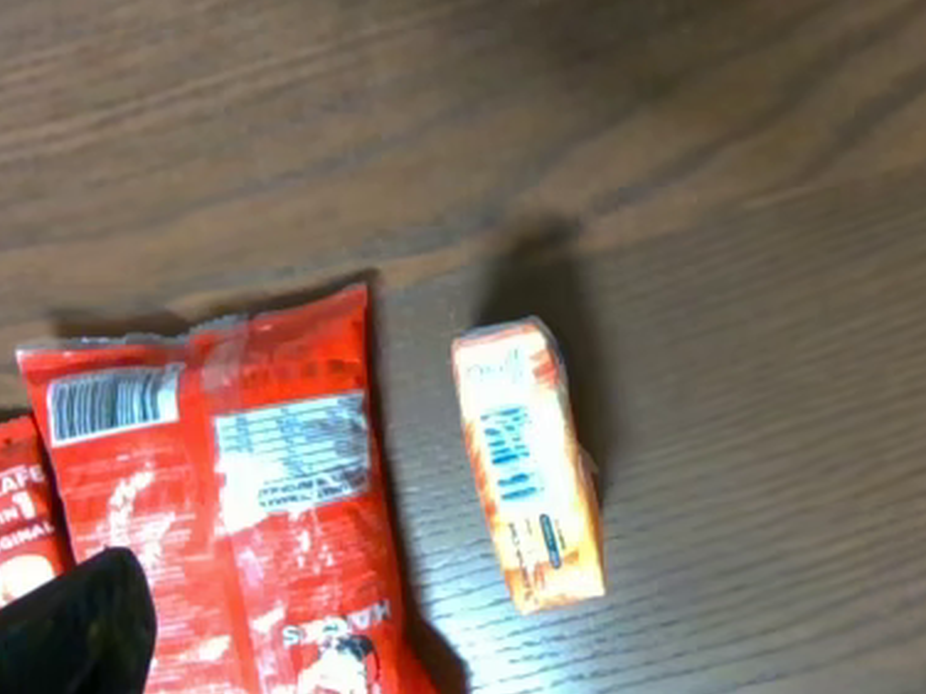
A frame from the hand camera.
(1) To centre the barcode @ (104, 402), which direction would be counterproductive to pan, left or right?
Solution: Right.
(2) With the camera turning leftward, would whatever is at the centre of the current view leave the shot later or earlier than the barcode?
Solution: Earlier.
